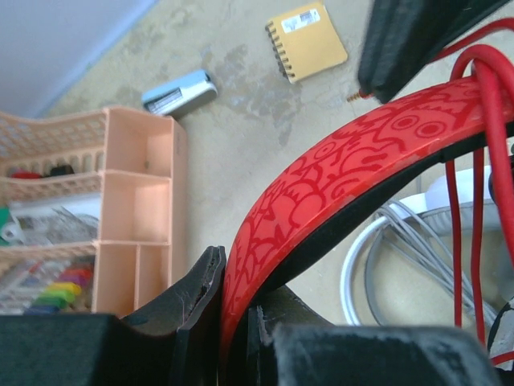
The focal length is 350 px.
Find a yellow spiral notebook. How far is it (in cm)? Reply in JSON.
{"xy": [308, 46], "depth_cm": 45.8}
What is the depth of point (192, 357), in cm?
6.3
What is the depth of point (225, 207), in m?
0.440
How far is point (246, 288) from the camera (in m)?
0.081
